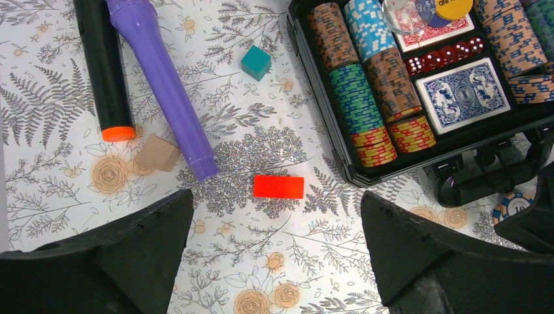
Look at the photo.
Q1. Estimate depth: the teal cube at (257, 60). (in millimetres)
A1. approximately 312 millimetres

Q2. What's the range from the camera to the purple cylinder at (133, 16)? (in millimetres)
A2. approximately 295 millimetres

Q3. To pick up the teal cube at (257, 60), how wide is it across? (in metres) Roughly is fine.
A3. approximately 0.03 metres

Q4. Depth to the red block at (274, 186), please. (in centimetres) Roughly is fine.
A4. approximately 31 centimetres

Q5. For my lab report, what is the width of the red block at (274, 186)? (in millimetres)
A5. approximately 24 millimetres

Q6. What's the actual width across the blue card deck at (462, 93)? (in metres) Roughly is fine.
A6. approximately 0.06 metres

